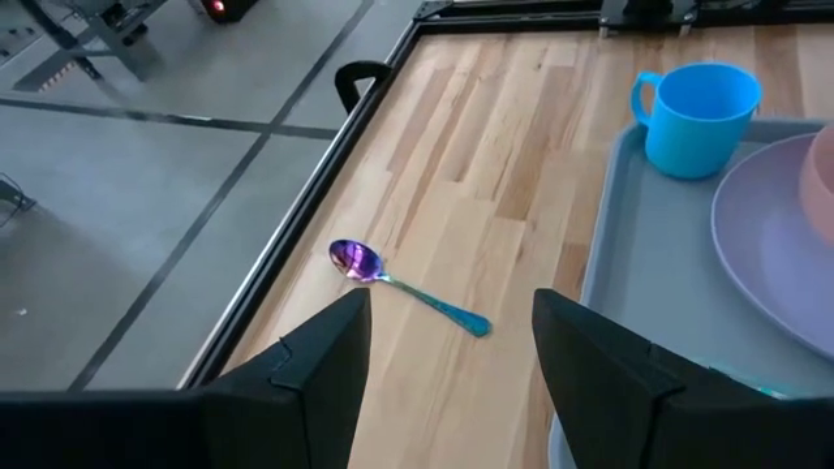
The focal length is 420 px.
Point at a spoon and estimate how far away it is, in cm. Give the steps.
Pixel: (404, 289)
Edges: (329, 244), (484, 337)
Size in the image = √((484 − 329)² + (337 − 244)²) = 181 px
True size ≈ 20.5 cm
Distance from the camera = focal length × true size / size in the image = 420 × 20.5 / 181 = 47.6 cm
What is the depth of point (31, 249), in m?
2.106
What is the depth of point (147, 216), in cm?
203.4
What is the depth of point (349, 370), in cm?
8.3
